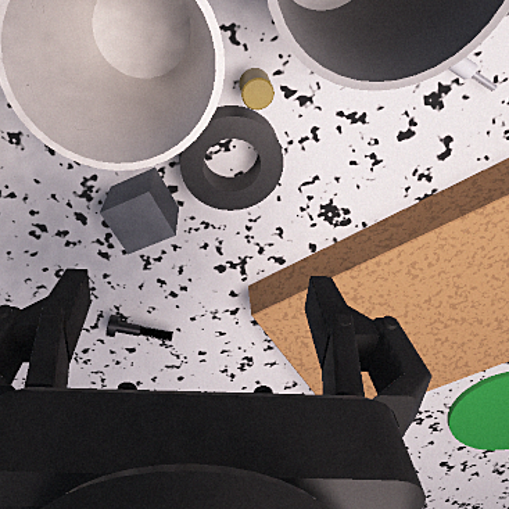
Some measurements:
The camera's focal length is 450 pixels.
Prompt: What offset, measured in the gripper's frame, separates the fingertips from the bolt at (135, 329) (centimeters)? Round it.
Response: Left 5 centimeters, down 12 centimeters, forward 10 centimeters

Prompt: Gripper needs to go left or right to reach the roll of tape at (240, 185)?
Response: Right

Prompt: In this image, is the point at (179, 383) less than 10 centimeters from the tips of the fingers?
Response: No

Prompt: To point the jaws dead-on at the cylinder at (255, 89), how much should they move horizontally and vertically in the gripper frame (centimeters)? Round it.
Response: Right 3 centimeters, up 5 centimeters

